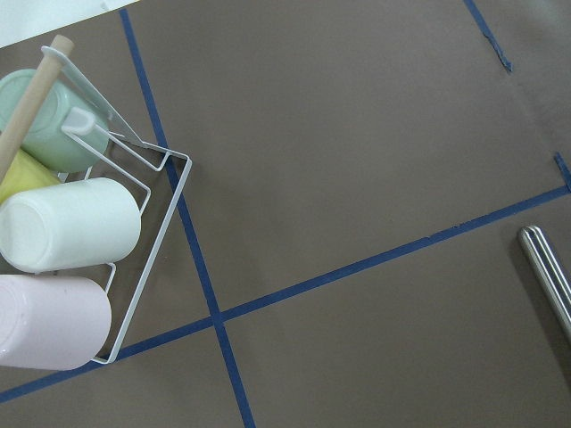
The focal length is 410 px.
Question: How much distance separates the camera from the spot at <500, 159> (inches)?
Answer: 17.8 inches

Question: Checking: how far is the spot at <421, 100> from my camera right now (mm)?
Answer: 471 millimeters

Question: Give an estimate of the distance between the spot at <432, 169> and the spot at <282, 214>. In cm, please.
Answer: 17.0 centimeters

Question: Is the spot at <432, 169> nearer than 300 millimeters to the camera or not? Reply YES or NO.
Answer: NO

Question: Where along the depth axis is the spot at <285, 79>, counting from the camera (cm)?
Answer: 48.3 centimeters

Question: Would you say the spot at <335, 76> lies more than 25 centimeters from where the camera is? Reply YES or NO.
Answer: YES

